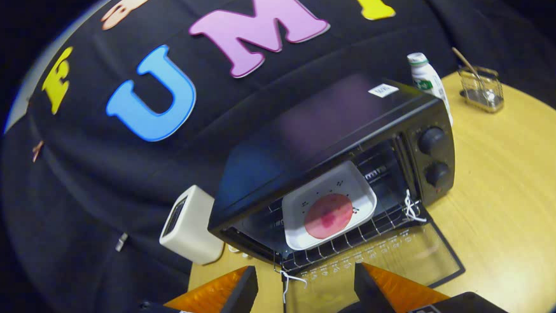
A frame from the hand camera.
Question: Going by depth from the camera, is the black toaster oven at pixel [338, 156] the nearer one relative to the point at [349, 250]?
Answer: Yep

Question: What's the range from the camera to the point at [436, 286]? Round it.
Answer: 6 inches

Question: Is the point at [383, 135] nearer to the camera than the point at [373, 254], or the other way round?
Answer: The point at [383, 135]

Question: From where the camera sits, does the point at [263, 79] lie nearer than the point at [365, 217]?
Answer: Nope

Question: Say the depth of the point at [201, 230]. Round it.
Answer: 18 inches

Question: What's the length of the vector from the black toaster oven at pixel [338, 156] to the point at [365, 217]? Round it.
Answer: 4 inches

